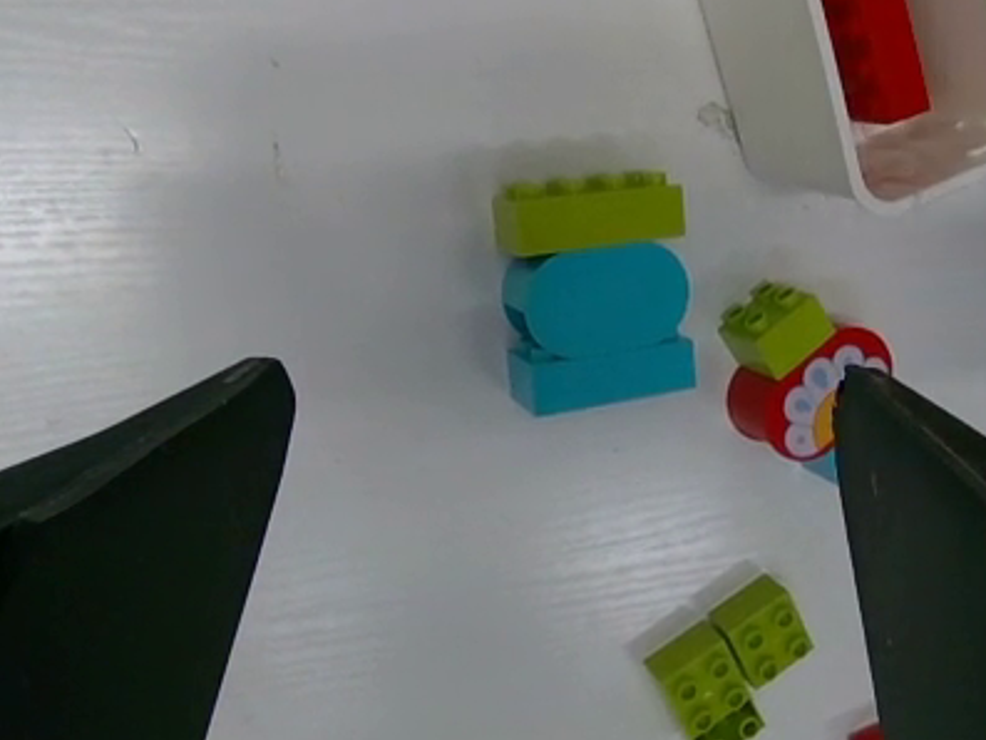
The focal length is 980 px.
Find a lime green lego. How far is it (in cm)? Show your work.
Pixel: (555, 217)
Endpoints: (494, 223), (682, 200)
Size in the image = √((682 − 494)² + (223 − 200)²) = 189 px
Real size ≈ 6.8 cm
Depth = focal length × real size / size in the image = 980 × 6.8 / 189 = 35.3 cm
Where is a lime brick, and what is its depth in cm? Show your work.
Pixel: (694, 666)
Endpoints: (674, 638), (726, 720)
Size in the image = √((726 − 674)² + (720 − 638)²) = 97 px
Real size ≈ 3.9 cm
Depth = focal length × real size / size in the image = 980 × 3.9 / 97 = 39.4 cm
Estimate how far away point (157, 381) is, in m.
0.329
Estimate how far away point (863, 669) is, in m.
0.444
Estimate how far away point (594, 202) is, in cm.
34.4
